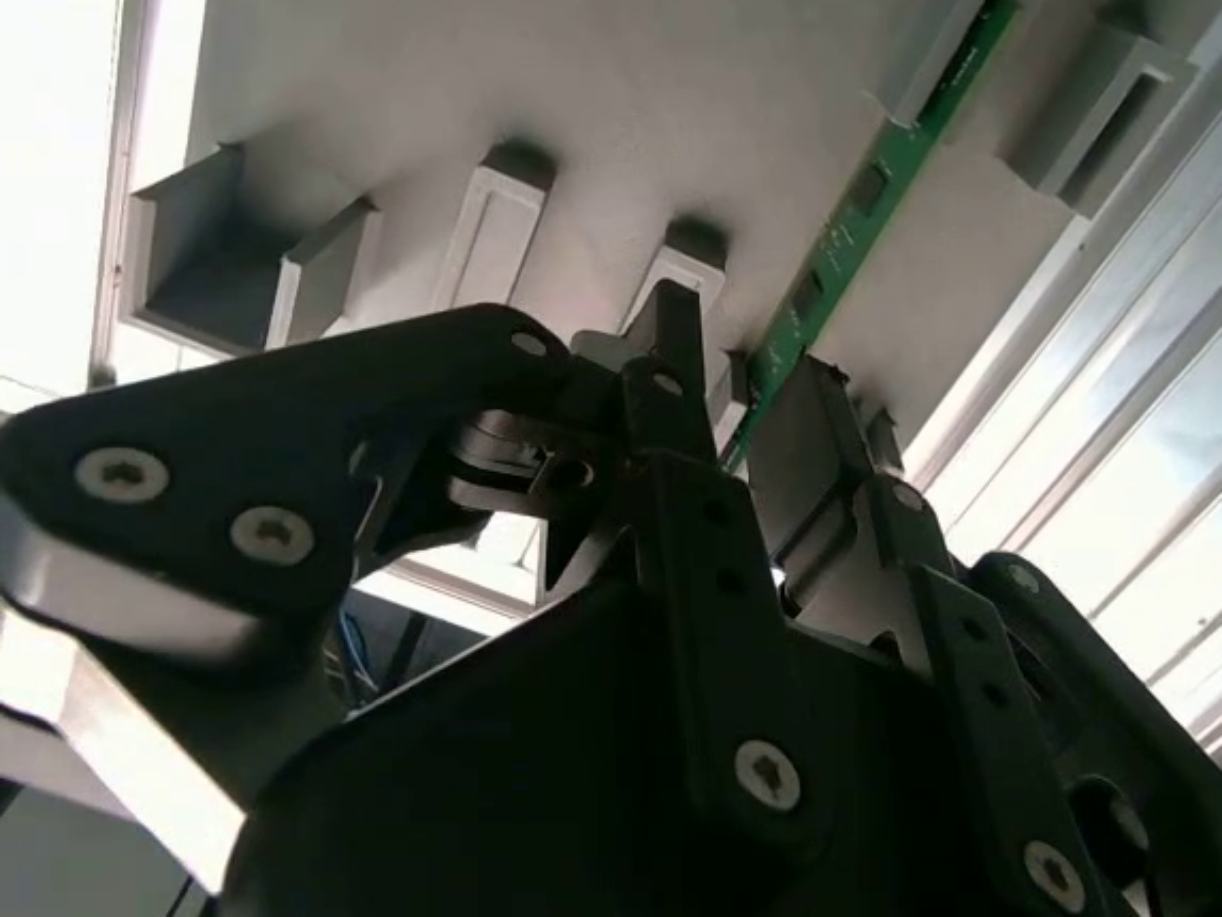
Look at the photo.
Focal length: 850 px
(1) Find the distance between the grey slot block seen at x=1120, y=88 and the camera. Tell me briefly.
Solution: The grey slot block seen at x=1120, y=88 is at a depth of 17.1cm.
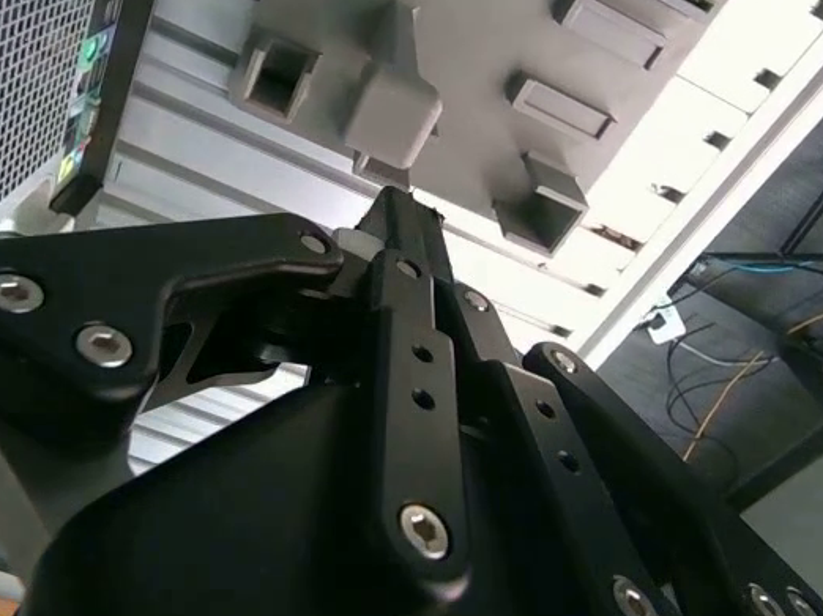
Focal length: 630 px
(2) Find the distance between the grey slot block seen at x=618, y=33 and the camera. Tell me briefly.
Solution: The grey slot block seen at x=618, y=33 is at a depth of 31.7cm.
